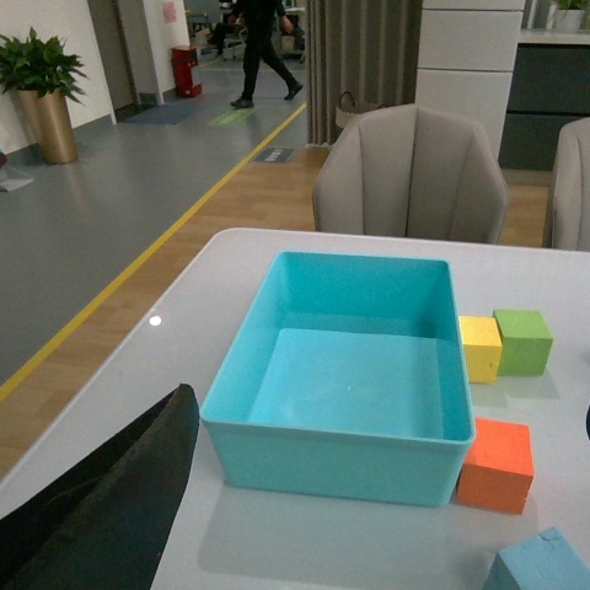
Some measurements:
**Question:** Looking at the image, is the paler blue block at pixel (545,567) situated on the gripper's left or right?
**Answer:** Right.

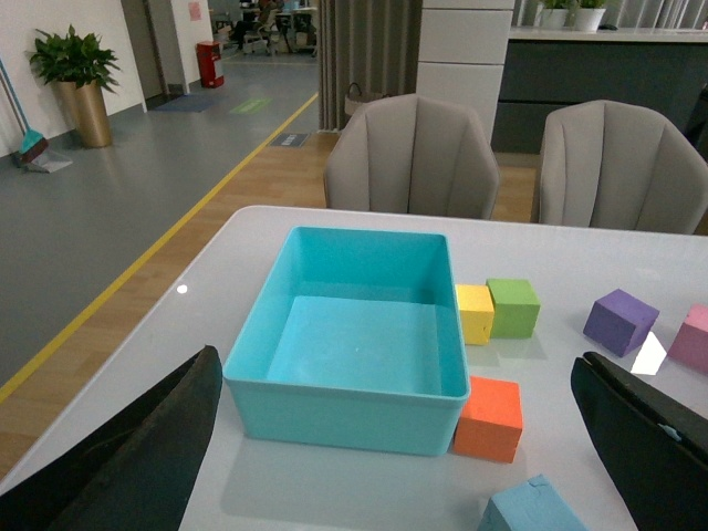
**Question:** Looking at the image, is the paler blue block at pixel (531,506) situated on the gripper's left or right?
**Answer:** Right.

